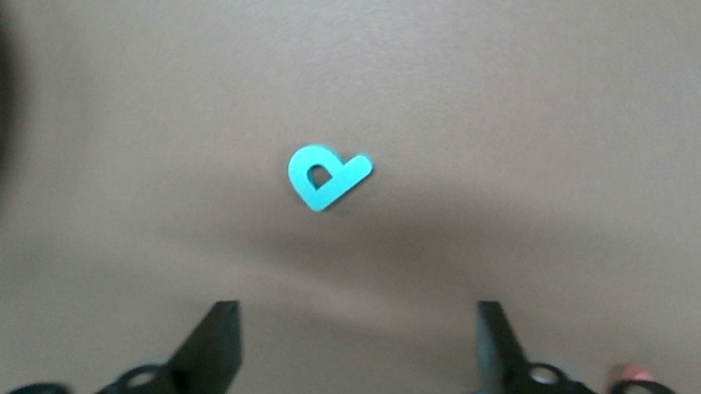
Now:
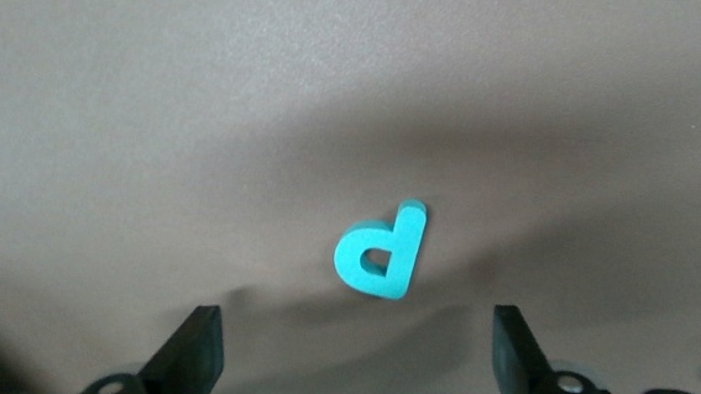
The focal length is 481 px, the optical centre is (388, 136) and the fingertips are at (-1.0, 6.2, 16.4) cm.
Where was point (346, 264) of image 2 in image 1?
[296, 165]
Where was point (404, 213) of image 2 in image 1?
[359, 159]
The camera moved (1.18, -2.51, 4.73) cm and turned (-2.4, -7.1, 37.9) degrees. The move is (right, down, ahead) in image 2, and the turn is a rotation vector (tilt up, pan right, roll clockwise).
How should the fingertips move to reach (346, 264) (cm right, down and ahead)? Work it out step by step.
Same point in image 1: (296, 165)
Lens distortion: small
Without the rotation = (296, 165) rotated by (2.4, 7.1, -37.9) degrees = (383, 177)
Disparity in y = 177 − 264 = -87 px
Pixels from centre = 177 − 136 = 41 px
Depth = (focal length × move down − pixels from centre × move ahead) ÷ disparity = (481 × (-2.51) − 41 × 4.73) ÷ (-87) = (-1207.31 − 193.93) ÷ (-87) = -1401.24 ÷ (-87) = 16.1 cm
Right of the camera = (x − centre x) × depth ÷ focal length = (346 − 388) × 16.1 ÷ 481 = -1.4 cm
Down from the camera = (y − centre y) × depth ÷ focal length = (264 − 136) × 16.1 ÷ 481 = 4.3 cm
From the fingertips = (right, down, depth) − fingertips = (-1.4, 4.3, 16.1) − (-1.0, 6.2, 16.4) = (-0.4, -1.9, -0.3) cm
Would the fingertips close on that exact spot? no
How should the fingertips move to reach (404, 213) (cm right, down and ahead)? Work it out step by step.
Same point in image 1: (359, 159)
Lens distortion: small
Without the rotation = (359, 159) rotated by (2.4, 7.1, -37.9) degrees = (428, 134)
Disparity in y = 134 − 213 = -79 px
Pixels from centre = 134 − 136 = -2 px
Depth = (focal length × move down − pixels from centre × move ahead) ÷ disparity = (481 × (-2.51) − (-2) × 4.73) ÷ (-79) = (-1207.31 − (-9.46)) ÷ (-79) = -1197.85 ÷ (-79) = 15.2 cm
Right of the camera = (x − centre x) × depth ÷ focal length = (404 − 388) × 15.2 ÷ 481 = 0.5 cm
Down from the camera = (y − centre y) × depth ÷ focal length = (213 − 136) × 15.2 ÷ 481 = 2.4 cm
From the fingertips = (right, down, depth) − fingertips = (0.5, 2.4, 15.2) − (-1.0, 6.2, 16.4) = (1.5, -3.8, -1.2) cm
Would the fingertips close on that exact spot? no
